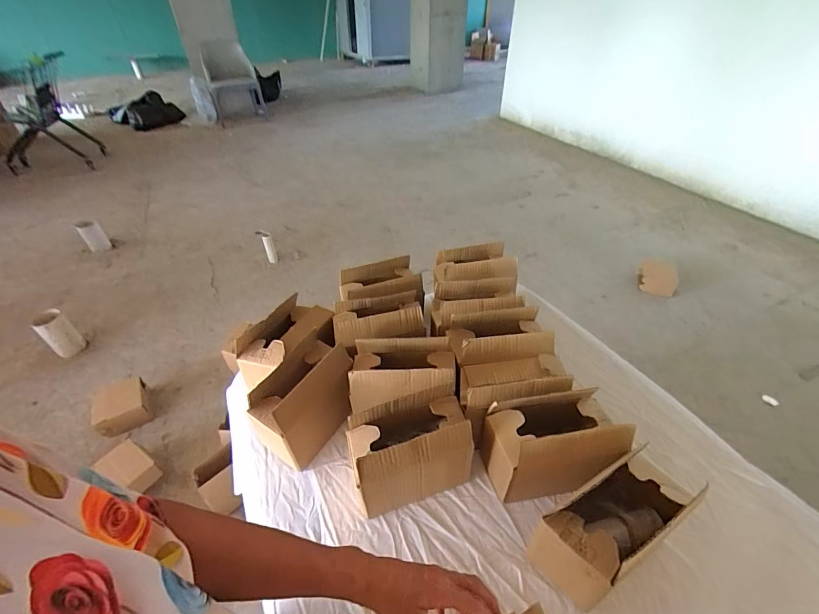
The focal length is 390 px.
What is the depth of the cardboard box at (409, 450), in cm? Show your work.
Edge pixels: (352, 471), (472, 427)
Physical size ≈ 20.4 cm
Size in pixels = √((472 − 352)² + (471 − 427)²) = 128 px
Depth = focal length × physical size ÷ size in pixels = 390 × 20.4 ÷ 128 = 62.2 cm
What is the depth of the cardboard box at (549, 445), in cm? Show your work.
Edge pixels: (481, 456), (635, 430)
Physical size ≈ 24.6 cm
Size in pixels = √((635 − 481)² + (456 − 430)²) = 156 px
Depth = focal length × physical size ÷ size in pixels = 390 × 24.6 ÷ 156 = 61.5 cm
